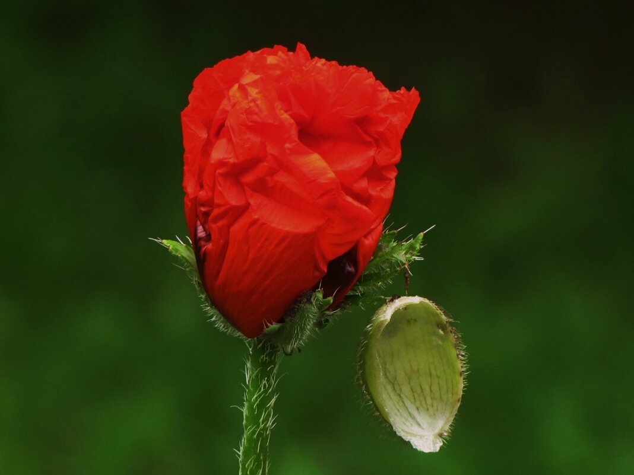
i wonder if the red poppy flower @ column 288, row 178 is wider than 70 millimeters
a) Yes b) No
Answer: b
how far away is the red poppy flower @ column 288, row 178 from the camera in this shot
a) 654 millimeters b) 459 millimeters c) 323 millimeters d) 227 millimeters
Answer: c
